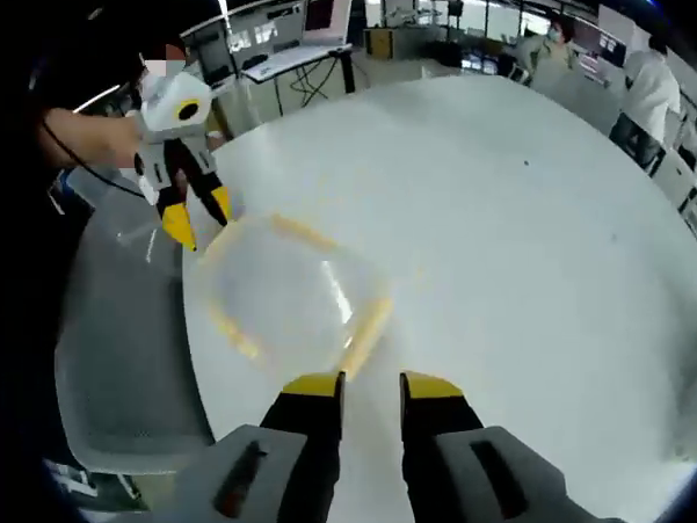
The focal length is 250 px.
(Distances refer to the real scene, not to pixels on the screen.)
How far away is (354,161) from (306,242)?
0.172 meters

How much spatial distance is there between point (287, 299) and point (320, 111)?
0.498 metres

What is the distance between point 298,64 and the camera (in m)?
0.461

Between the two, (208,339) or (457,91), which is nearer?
(208,339)

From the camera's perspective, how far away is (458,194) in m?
0.308

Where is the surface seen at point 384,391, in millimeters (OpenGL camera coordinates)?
(31, -117, -197)

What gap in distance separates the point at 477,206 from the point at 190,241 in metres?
0.339

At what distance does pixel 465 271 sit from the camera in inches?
9.64

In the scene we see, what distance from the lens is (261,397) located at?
210 mm

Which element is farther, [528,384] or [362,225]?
[362,225]

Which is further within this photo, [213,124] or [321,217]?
[213,124]

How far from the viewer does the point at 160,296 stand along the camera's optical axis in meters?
0.290

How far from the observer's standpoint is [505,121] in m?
0.423

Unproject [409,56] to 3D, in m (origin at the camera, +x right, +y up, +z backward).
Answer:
(1.068, 3.916, -3.343)

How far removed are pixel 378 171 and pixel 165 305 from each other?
0.385 m

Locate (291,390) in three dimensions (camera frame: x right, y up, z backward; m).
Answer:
(-0.024, -0.051, -0.087)

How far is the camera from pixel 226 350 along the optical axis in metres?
0.243

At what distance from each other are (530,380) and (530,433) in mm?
55

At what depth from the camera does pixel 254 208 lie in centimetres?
35.9

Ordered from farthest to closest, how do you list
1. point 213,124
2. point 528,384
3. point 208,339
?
point 213,124 → point 208,339 → point 528,384

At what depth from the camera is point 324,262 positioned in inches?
11.12

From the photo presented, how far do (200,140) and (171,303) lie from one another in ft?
0.774

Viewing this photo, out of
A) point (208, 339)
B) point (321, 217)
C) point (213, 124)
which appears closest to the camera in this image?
point (208, 339)
